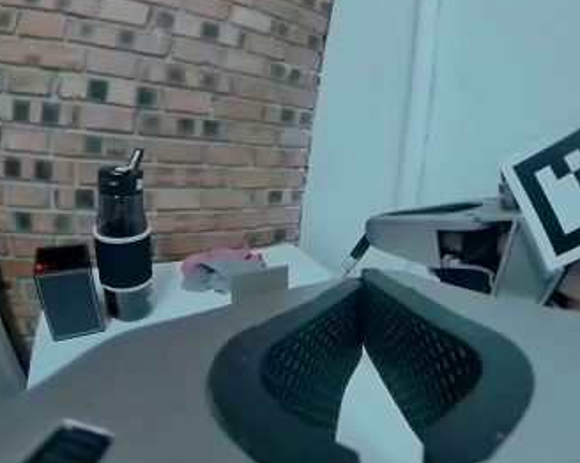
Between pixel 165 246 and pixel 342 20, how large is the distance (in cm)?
78.8

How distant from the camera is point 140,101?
0.546 m

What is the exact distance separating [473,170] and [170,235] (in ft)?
2.315

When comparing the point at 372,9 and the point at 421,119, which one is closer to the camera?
the point at 421,119

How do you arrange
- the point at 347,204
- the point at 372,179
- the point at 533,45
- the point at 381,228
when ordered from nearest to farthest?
the point at 381,228, the point at 533,45, the point at 372,179, the point at 347,204

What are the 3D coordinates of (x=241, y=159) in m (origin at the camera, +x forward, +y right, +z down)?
(0.713, -0.135, -0.186)

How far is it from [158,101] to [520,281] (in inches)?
27.62

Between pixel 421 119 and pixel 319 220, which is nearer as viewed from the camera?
pixel 421 119

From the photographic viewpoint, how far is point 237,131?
0.676 m

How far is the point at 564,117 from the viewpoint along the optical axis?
0.223 m

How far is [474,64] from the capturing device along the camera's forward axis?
31.8 cm

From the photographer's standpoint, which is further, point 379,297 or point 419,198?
point 419,198

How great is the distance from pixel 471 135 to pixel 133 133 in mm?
706

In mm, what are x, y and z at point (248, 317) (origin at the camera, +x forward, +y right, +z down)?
(89, -13, 27)

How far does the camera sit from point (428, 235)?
15.9cm

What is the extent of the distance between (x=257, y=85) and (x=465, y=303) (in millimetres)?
711

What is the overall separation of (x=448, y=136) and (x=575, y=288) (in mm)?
388

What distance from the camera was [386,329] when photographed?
96 millimetres

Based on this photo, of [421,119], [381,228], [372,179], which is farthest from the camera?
[372,179]

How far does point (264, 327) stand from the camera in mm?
83

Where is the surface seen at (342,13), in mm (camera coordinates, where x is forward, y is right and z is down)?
(581, 122, -615)

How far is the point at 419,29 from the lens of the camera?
1.185 feet

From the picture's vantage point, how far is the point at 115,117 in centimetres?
53.9
